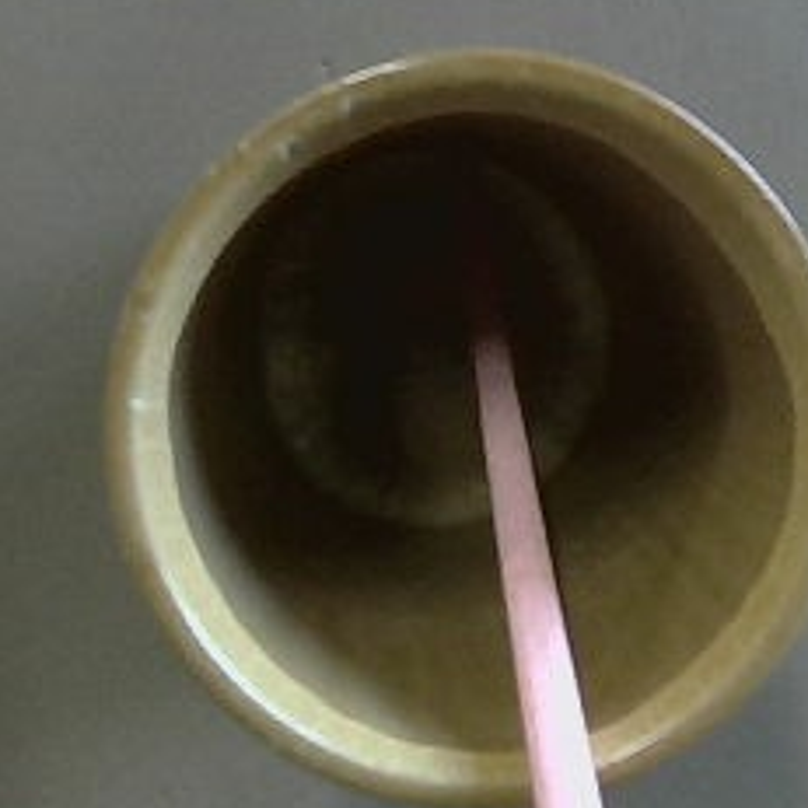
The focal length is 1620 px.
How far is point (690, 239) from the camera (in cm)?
20.1
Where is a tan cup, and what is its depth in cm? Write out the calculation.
Pixel: (141, 438)
Opposite edges: (262, 126), (702, 731)
Span in the image = sqrt((702 - 262)**2 + (731 - 126)**2) = 748 px
Actual span ~ 8.2 cm
Depth = focal length * actual span / span in the image = 1620 * 8.2 / 748 = 17.8 cm
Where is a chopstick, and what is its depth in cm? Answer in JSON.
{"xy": [533, 620], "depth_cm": 18.5}
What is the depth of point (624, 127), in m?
0.18
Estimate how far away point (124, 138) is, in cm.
30.1
